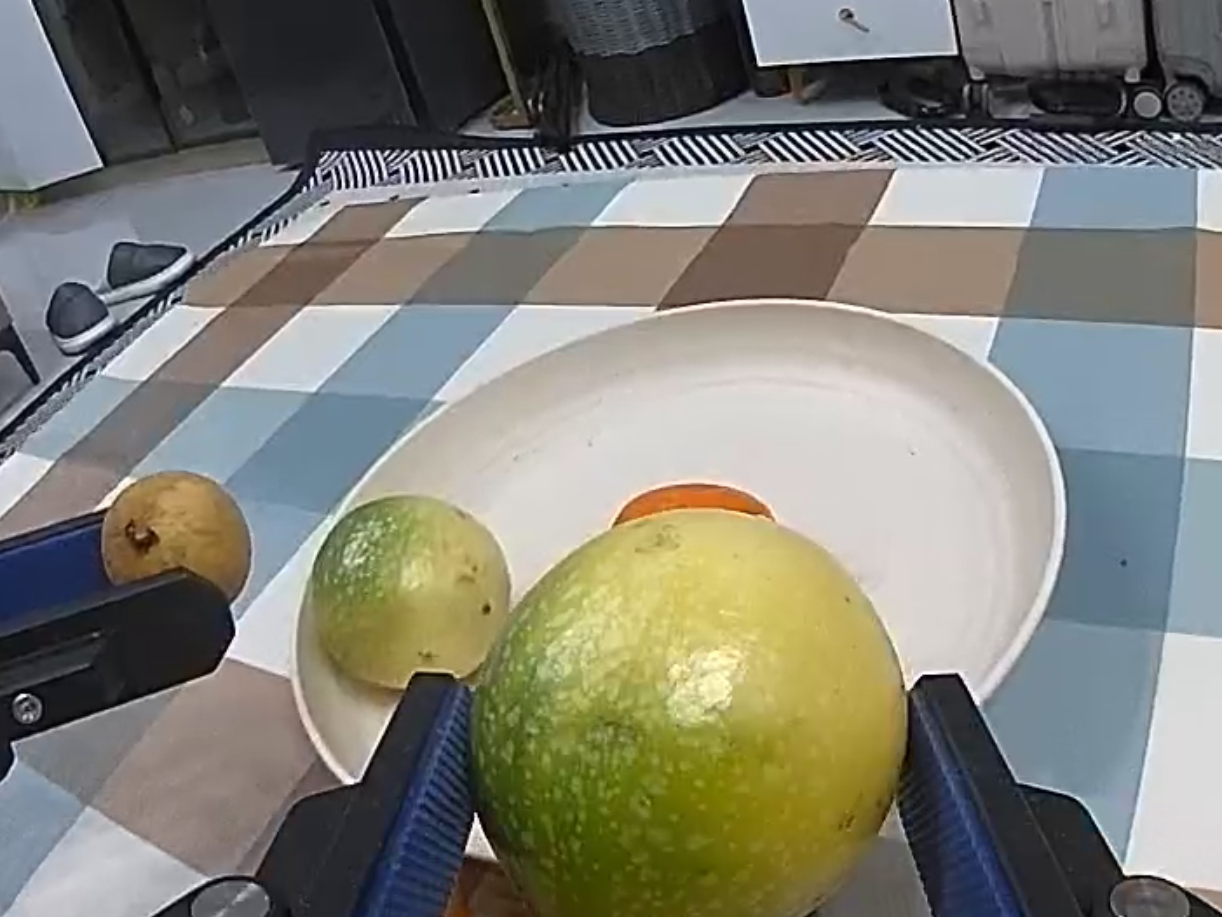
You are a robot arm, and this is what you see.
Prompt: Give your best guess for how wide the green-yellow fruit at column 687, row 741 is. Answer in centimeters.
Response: That'd be about 5.1 centimeters.

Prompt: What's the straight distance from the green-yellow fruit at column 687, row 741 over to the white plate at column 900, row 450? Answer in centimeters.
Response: They're about 22.6 centimeters apart.

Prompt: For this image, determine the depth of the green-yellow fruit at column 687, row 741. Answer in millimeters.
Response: 105 millimeters.

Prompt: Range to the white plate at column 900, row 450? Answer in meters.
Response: I'd estimate 0.320 meters.

